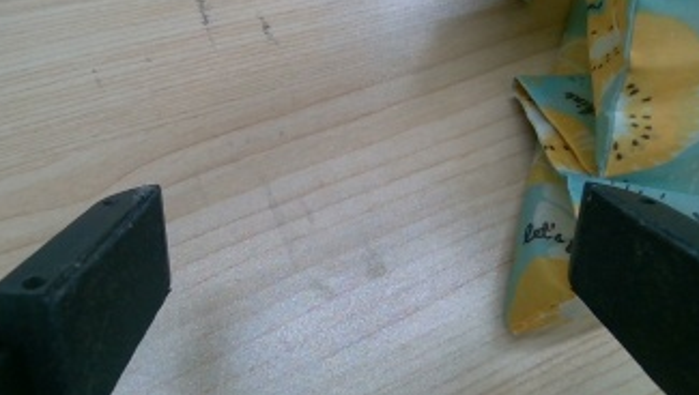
[request] Which would the camera see as farther away: the point at 241,372 or the point at 265,215?
[reply] The point at 265,215
[request] Which would the camera see as farther away: the point at 166,132 or the point at 691,71?
[reply] The point at 166,132
[request] Less than 5.9 cm from the camera: is that where the point at 579,177 is?
[reply] No
[request] Is the point at 196,174 less than 7 cm from the camera?
[reply] No
[request] Estimate the distance from the camera to the point at 102,183.
[reply] 13.9 cm
[request] Estimate how far the point at 265,215 lies from the point at 691,71 in the physical scene.
[reply] 11.8 cm
